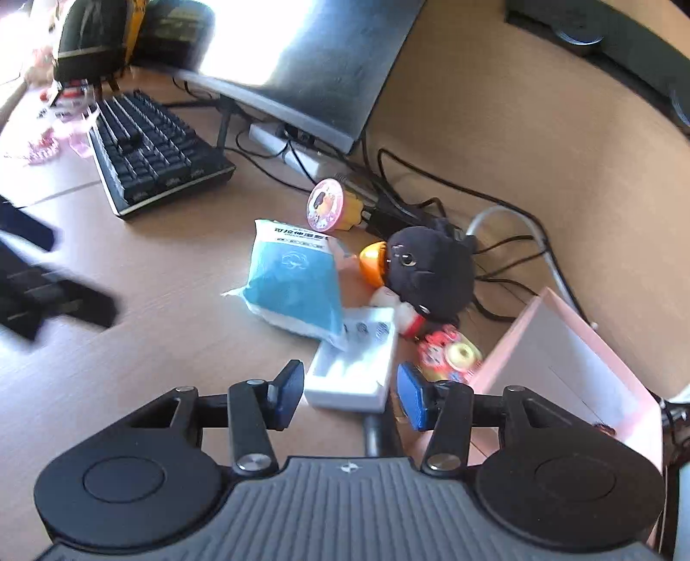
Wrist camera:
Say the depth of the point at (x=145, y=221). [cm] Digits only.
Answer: 24.3
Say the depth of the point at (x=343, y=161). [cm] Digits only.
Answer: 41.5
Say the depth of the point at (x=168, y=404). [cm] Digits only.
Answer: 7.5
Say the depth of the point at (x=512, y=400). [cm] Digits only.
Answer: 7.9
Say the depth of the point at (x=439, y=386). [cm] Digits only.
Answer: 9.5
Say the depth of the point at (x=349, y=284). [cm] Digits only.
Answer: 27.5
